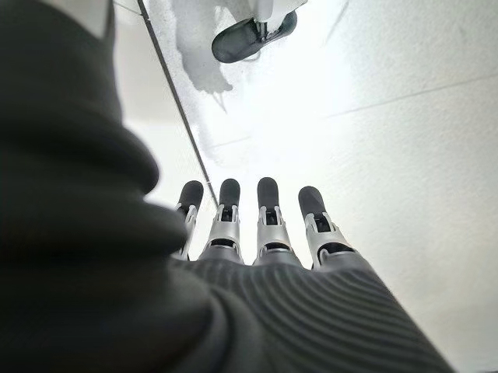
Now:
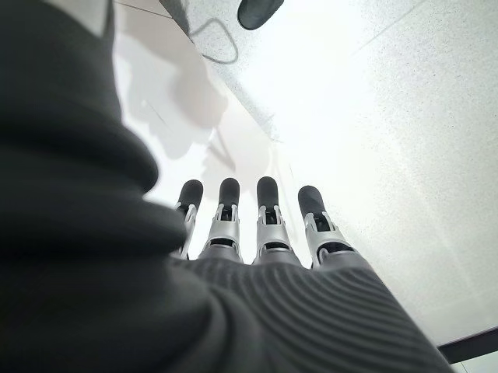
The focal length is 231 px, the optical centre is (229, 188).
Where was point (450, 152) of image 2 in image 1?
[353, 240]
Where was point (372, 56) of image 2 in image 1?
[315, 134]
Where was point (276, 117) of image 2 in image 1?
[219, 150]
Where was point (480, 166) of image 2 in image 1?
[373, 261]
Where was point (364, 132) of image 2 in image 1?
[290, 195]
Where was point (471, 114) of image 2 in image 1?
[377, 215]
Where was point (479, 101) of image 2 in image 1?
[388, 207]
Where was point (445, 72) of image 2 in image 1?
[368, 172]
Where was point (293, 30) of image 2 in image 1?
[258, 81]
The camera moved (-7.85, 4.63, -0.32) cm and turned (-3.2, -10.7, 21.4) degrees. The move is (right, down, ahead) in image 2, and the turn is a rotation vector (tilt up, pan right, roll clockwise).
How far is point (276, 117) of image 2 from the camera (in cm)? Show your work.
Match in image 1: (219, 150)
Lens distortion: small
Corrected for the turn = (219, 150) rotated by (3.2, 10.7, -21.4) degrees = (246, 135)
Shift in x = 246 − 276 = -30 px
Pixels from centre = 246 − 229 = 17 px
Depth = (focal length × move right − pixels from centre × move ahead) ÷ shift = (231 × (-7.85) − 17 × (-0.32)) ÷ (-30) = (-1813.35 − (-5.44)) ÷ (-30) = -1807.91 ÷ (-30) = 60.3 cm
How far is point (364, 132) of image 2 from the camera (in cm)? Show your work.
Match in image 1: (290, 195)
Lens distortion: small
Corrected for the turn = (290, 195) rotated by (3.2, 10.7, -21.4) degrees = (334, 150)
Shift in x = 334 − 364 = -30 px
Pixels from centre = 334 − 229 = 105 px
Depth = (focal length × move right − pixels from centre × move ahead) ÷ shift = (231 × (-7.85) − 105 × (-0.32)) ÷ (-30) = (-1813.35 − (-33.6)) ÷ (-30) = -1779.75 ÷ (-30) = 59.3 cm
